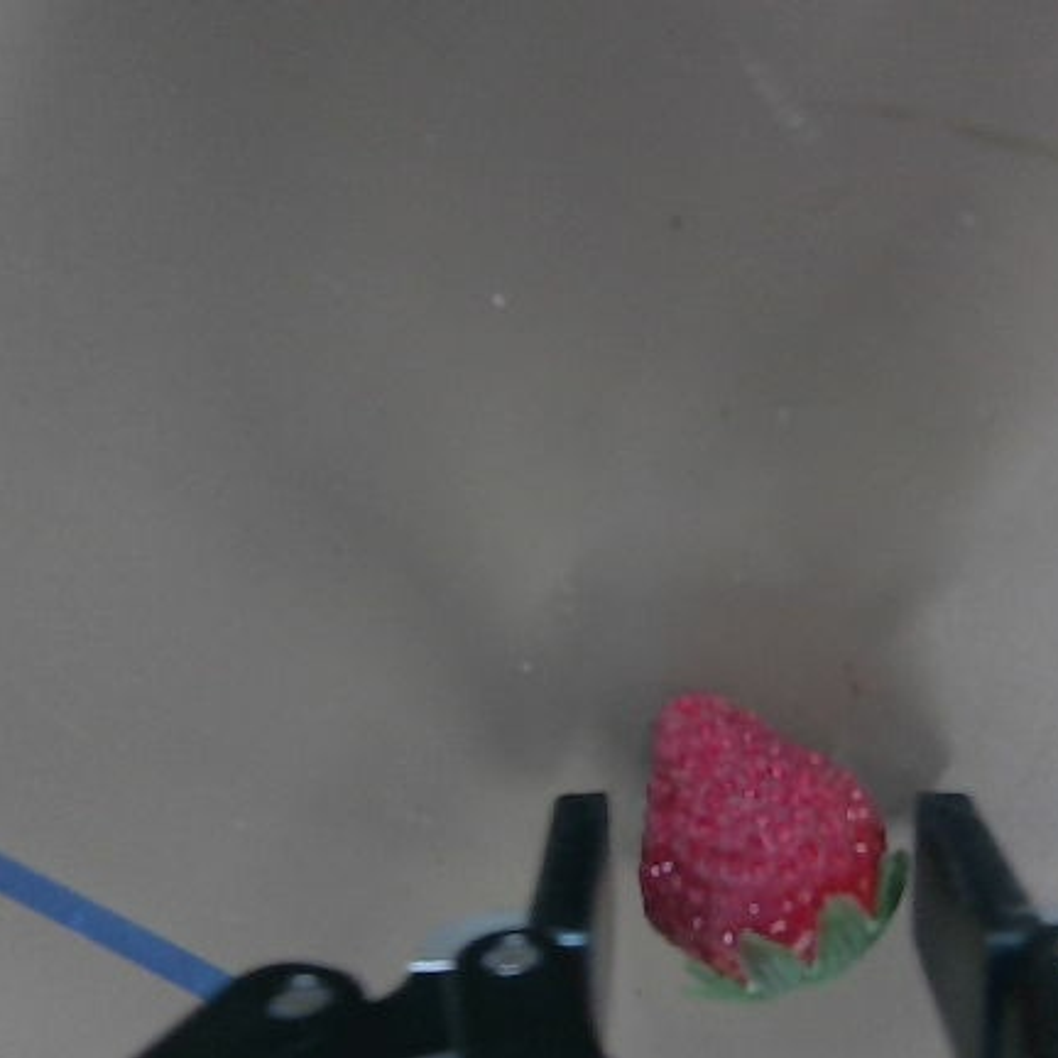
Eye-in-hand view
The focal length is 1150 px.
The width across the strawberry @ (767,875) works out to 3.7 cm.
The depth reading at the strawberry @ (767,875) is 12.9 cm.
